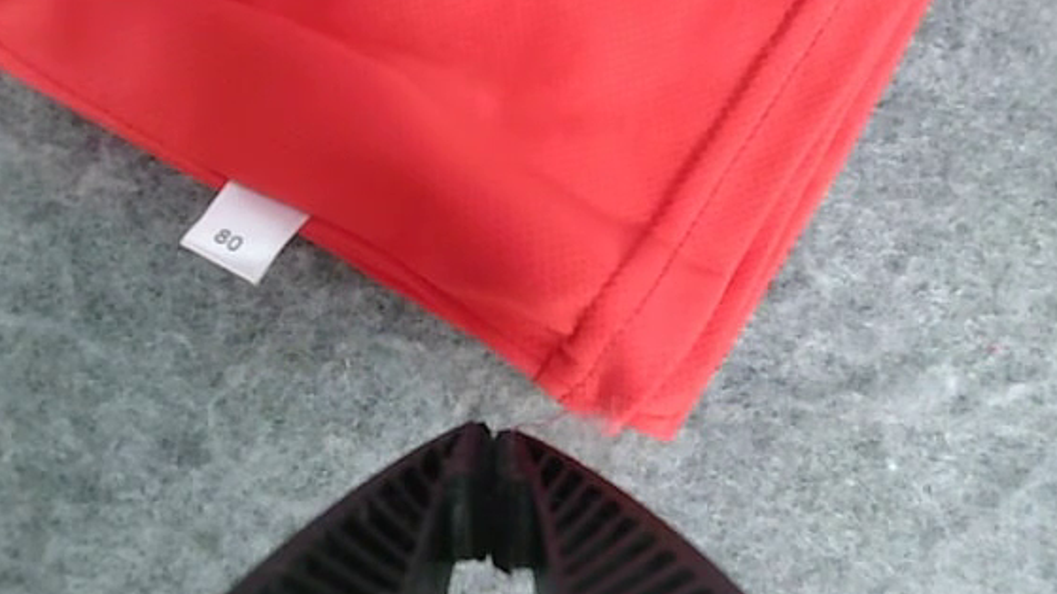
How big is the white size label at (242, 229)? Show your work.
Real span: about 1.6 cm
Edges: (205, 210), (280, 250)
Span in pixels = sqrt((280 - 205)^2 + (250 - 210)^2) = 85 px
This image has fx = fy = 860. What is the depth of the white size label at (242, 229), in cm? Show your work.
Depth = focal length * real span / span in pixels = 860 * 1.6 / 85 = 16.2 cm
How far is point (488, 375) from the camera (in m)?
0.17
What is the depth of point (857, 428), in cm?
17.4
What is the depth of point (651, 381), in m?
0.16
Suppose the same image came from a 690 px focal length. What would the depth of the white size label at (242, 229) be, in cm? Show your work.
Depth = focal length * real span / span in pixels = 690 * 1.6 / 85 = 13.0 cm
